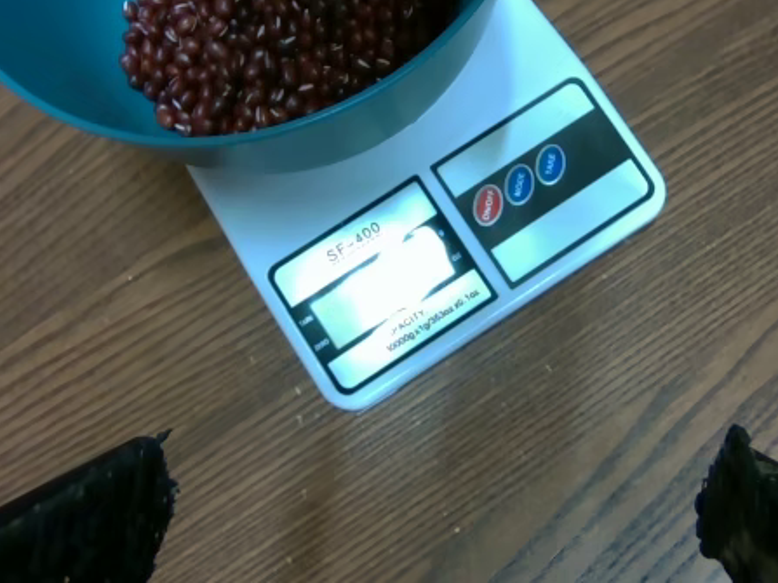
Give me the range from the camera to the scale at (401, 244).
About 8.4 inches

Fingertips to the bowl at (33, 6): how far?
About 7.5 inches

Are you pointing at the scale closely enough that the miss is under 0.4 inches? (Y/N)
N

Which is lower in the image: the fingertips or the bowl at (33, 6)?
The fingertips

